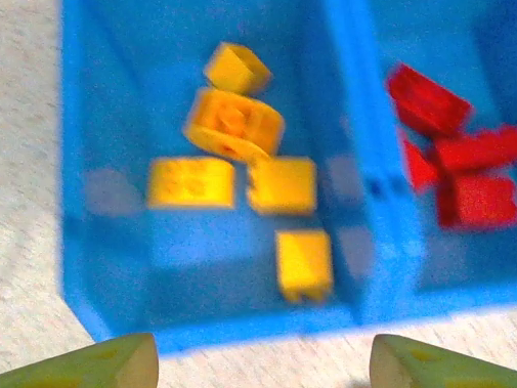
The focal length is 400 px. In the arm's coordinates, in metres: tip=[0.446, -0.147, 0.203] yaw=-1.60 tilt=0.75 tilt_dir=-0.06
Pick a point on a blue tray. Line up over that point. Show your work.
Blue tray: at (238, 328)
Where the gripper would land: (257, 336)
Offset right in the image ~ -0.011 m
Offset up in the image ~ 0.004 m
Image right, in the arm's axes = (cos(yaw), sin(yaw)) = (cos(-1.60), sin(-1.60)) = (-0.029, -1.000)
Image up, in the arm's axes = (-sin(yaw), cos(yaw)) = (1.000, -0.029)
Move = offset right * image right + offset up * image up = -0.011 * (-0.029, -1.000) + 0.004 * (1.000, -0.029) = (0.004, 0.011) m
Target = tip + move = (0.446, -0.147) + (0.004, 0.011) = (0.450, -0.136) m
Distance to move = sqrt(0.004**2 + 0.011**2) = 0.012 m
Lined up already (within 0.02 m)? 0.012 < 0.02, so yes
